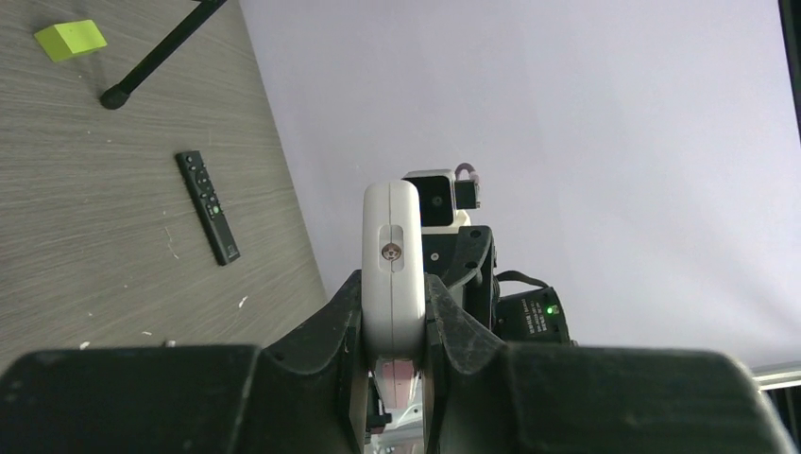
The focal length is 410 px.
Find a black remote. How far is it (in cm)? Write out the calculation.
Pixel: (190, 161)
Opposite edges: (186, 152), (230, 262)
Span in pixels = √((230 − 186)² + (262 − 152)²) = 118 px
True span ≈ 15.0 cm
Distance = focal length × true span ÷ span in pixels = 410 × 15.0 ÷ 118 = 52.1 cm
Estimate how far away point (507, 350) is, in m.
0.034
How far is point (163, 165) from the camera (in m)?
0.479
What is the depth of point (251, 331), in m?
0.568
